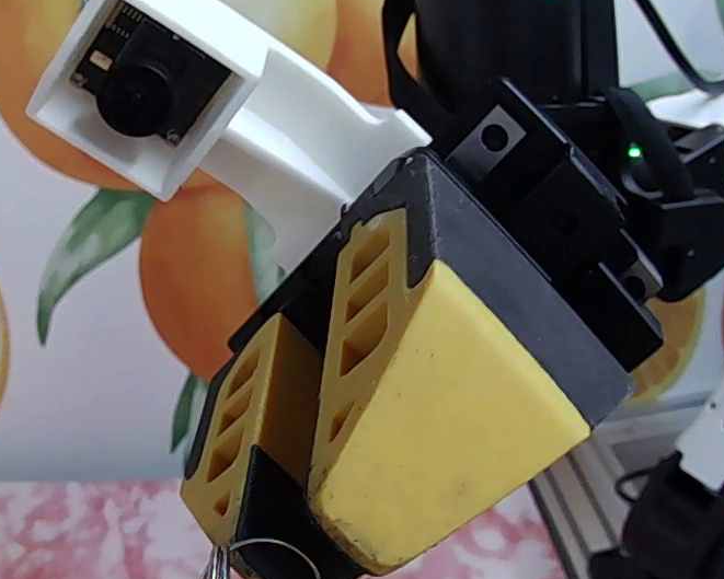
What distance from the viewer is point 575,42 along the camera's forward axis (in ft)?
0.646

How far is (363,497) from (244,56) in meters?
0.096

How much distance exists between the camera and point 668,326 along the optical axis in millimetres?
735

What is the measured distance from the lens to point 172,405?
27.66 inches

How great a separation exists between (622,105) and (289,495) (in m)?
0.150

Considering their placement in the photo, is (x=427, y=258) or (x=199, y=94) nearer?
(x=427, y=258)

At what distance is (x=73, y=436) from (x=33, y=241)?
211 millimetres

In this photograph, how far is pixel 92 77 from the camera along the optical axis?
0.495 ft

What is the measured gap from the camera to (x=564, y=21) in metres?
0.193

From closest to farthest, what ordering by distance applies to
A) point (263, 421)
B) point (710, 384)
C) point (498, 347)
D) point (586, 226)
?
1. point (498, 347)
2. point (263, 421)
3. point (586, 226)
4. point (710, 384)

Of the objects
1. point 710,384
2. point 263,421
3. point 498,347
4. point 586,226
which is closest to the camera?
point 498,347

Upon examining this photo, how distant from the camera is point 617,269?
151 millimetres

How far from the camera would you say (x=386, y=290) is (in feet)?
0.376

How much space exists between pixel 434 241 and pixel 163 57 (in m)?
0.075

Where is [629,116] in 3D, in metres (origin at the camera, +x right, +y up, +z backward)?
(0.080, 0.049, -0.201)

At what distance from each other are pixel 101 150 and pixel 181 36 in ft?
0.103

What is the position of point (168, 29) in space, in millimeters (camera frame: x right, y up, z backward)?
(-39, 54, -143)

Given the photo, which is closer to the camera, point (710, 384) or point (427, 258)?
point (427, 258)

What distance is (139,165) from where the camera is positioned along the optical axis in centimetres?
15.7

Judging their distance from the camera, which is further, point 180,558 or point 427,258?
point 180,558

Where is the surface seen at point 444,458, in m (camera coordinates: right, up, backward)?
(0.012, -0.023, -0.099)

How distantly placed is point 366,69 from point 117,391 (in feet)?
1.258

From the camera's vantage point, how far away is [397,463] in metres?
0.098
